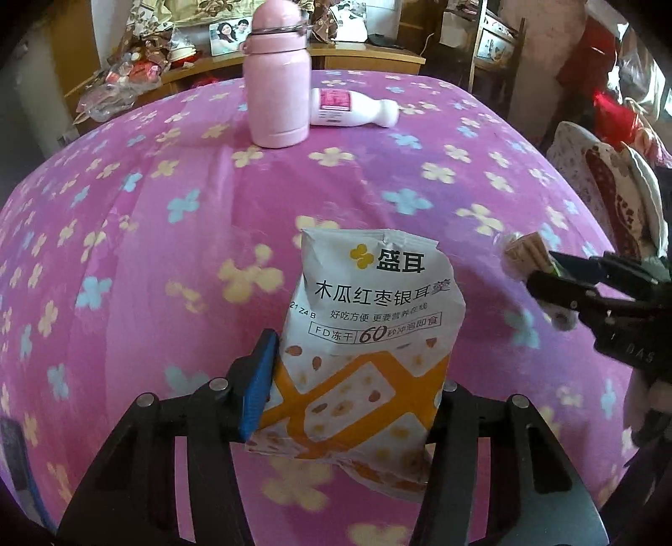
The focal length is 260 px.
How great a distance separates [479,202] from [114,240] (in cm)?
37.4

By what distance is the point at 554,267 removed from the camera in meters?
0.126

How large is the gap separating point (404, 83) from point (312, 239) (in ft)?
1.783

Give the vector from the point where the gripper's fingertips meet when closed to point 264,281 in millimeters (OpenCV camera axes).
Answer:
(-46, -30, 41)

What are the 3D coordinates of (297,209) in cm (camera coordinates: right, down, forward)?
(-2.9, -5.4, 20.8)

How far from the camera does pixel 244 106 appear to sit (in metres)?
0.332

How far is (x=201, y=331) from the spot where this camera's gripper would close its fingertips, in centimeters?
8.7

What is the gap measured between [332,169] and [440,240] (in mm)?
123

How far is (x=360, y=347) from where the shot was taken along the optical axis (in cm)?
9.7

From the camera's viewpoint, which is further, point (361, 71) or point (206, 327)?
point (361, 71)

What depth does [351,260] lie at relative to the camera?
4.98 inches

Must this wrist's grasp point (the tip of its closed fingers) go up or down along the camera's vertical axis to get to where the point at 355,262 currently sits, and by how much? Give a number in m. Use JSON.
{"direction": "up", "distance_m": 0.041}

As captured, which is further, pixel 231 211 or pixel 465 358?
pixel 231 211

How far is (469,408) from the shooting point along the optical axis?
6.4 centimetres

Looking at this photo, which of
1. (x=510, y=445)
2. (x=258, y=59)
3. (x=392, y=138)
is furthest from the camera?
(x=392, y=138)

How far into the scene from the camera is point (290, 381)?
0.304ft

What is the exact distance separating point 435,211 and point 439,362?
6.80 inches

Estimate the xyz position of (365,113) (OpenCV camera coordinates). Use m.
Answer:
(0.039, -0.196, 0.270)

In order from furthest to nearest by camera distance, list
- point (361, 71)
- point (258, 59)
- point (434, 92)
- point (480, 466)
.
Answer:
1. point (361, 71)
2. point (434, 92)
3. point (258, 59)
4. point (480, 466)

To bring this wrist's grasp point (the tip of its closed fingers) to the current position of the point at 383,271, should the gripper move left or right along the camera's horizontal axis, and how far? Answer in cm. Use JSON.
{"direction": "right", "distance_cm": 2.5}

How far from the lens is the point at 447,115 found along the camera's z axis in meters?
0.362

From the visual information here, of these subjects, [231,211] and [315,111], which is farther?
[315,111]

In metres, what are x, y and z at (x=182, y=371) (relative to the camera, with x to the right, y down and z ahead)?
(-0.094, 0.061, 0.135)

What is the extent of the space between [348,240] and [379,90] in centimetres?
43.2

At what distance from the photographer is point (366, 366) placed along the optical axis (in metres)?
0.090

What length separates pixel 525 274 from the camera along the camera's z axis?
5.46 inches

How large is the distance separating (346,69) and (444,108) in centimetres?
92.4
